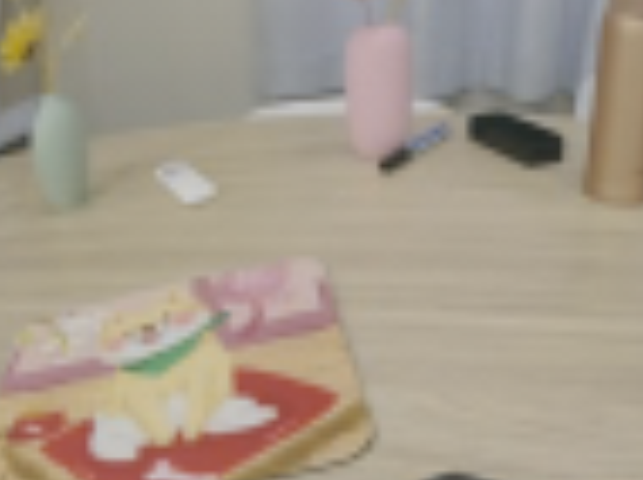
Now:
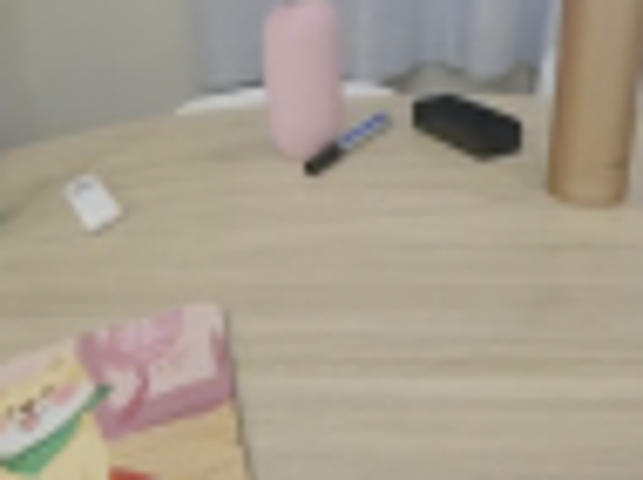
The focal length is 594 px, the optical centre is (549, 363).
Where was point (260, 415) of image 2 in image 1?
[361, 335]
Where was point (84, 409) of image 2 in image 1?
[205, 328]
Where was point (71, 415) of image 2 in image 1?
[192, 333]
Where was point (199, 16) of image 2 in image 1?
[262, 30]
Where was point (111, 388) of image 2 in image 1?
[229, 315]
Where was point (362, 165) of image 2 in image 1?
[427, 167]
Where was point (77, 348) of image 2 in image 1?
[192, 287]
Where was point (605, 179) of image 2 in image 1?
[632, 183]
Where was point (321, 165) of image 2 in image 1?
[393, 165]
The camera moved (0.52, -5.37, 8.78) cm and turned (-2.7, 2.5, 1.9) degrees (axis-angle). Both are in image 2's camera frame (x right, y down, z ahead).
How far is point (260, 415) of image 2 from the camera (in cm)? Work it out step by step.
In image 1: (361, 335)
Lens distortion: too large to triangulate
Estimated depth ≈ 25.3 cm
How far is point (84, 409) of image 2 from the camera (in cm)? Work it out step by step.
In image 1: (205, 328)
Lens distortion: too large to triangulate
Estimated depth ≈ 23.5 cm
